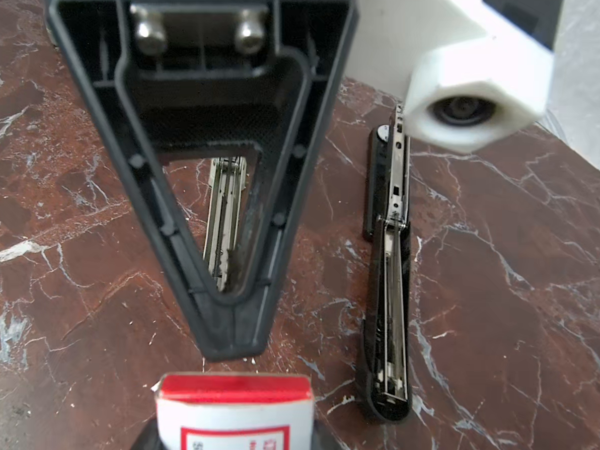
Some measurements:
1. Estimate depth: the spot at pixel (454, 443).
Approximately 9.3 in.
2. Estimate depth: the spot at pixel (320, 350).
Approximately 9.6 in.
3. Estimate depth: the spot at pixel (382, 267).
Approximately 10.6 in.
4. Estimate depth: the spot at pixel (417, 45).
Approximately 4.7 in.
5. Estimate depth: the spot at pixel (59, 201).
Approximately 9.6 in.
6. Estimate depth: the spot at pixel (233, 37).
Approximately 3.0 in.
